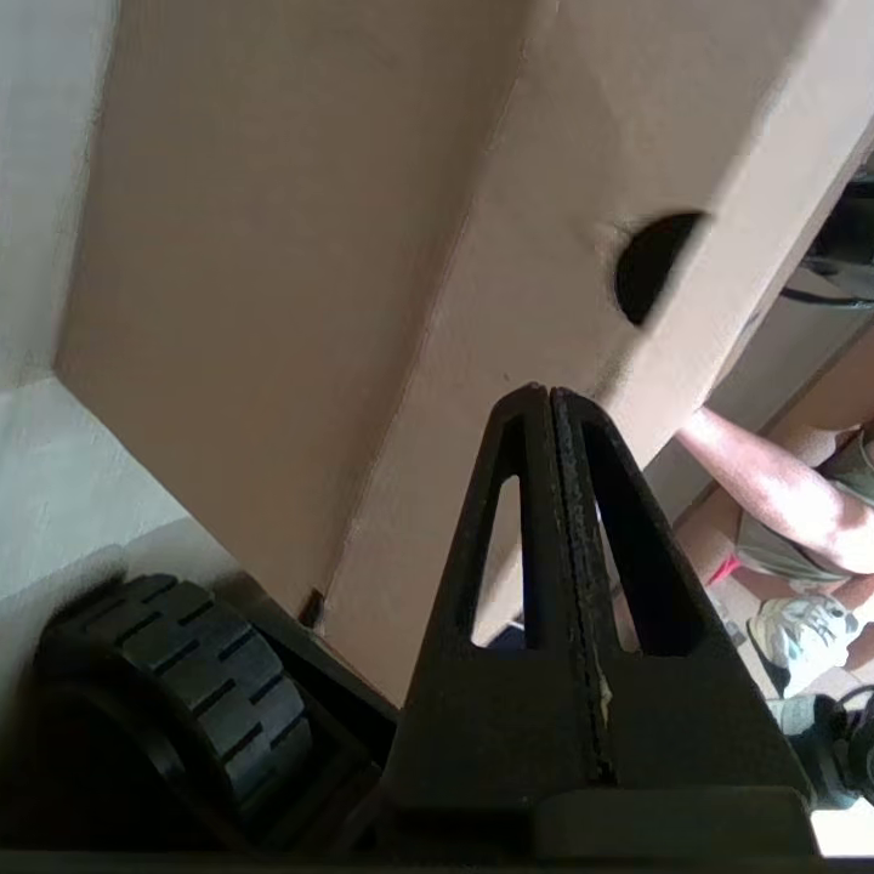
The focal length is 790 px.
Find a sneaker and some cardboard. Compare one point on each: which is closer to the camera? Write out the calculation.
Sneaker: pixel (804, 626), depth ≈ 117.8 cm
Cardboard: pixel (384, 171), depth ≈ 17.5 cm
Depths: 17.5 < 117.8
Closer to the camera: cardboard
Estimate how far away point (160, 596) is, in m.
0.394
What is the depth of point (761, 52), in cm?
13.3
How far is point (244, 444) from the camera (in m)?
0.225
